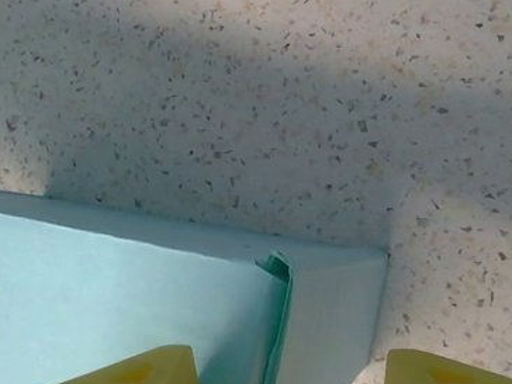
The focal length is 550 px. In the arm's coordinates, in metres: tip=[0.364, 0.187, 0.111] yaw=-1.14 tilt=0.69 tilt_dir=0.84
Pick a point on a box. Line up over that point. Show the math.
Box: pixel (42, 279)
Where the gripper would land: (321, 356)
Error right in the image ≈ -0.056 m
Error up in the image ≈ 0.016 m
Image right, in the arm's axes = (cos(yaw), sin(yaw)) = (cos(-1.14), sin(-1.14)) = (0.418, -0.909)
Image up, in the arm's axes = (-sin(yaw), cos(yaw)) = (0.909, 0.418)
Move = error right * image right + error up * image up = -0.056 * (0.418, -0.909) + 0.016 * (0.909, 0.418) = (-0.009, 0.058) m
Goal = tip + move = (0.364, 0.187) + (-0.009, 0.058) = (0.355, 0.245) m
Length of the move = sqrt((-0.009)^2 + 0.058^2) = 0.059 m
Lined up to begin with (within 0.02 m)? 0.059 >= 0.02, so no
